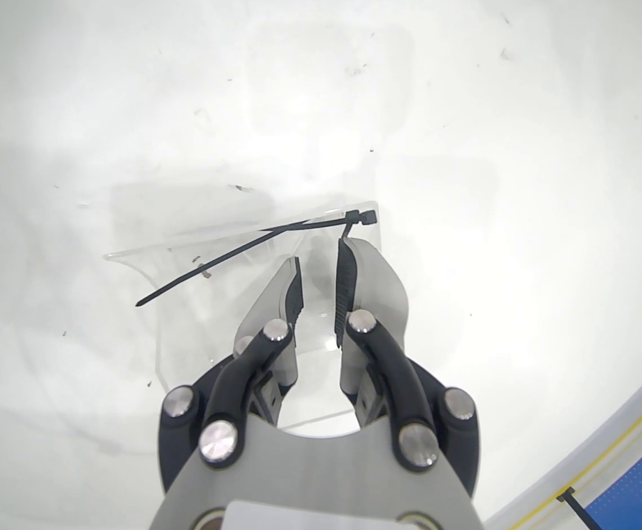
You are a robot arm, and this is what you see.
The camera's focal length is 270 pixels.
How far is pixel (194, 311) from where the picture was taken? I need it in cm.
About 14.0 centimeters.
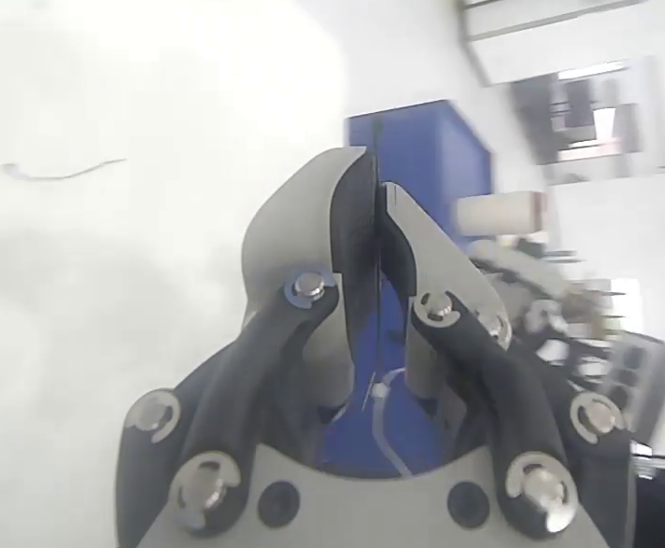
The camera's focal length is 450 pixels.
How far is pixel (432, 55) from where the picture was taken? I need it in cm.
About 352.4 centimeters.
